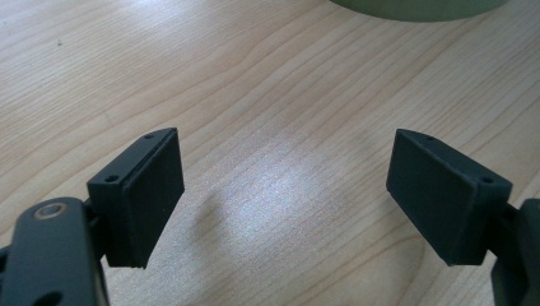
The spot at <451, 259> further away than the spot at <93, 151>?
No
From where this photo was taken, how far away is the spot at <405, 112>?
Approx. 13.3 centimetres
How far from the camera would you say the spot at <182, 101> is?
Approx. 14.3 centimetres
